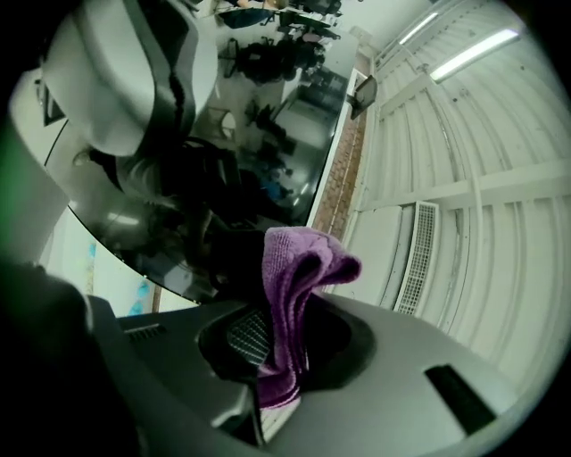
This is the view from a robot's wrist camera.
the spot at pixel (368, 148) camera depth ... 1.5 metres
the spot at pixel (343, 202) / the spot at pixel (409, 282) distance ... 1.0 metres
the spot at pixel (409, 282) distance from lens ... 0.6 metres
proximity winner the spot at pixel (393, 248) vs the spot at pixel (351, 179) ... the spot at pixel (393, 248)
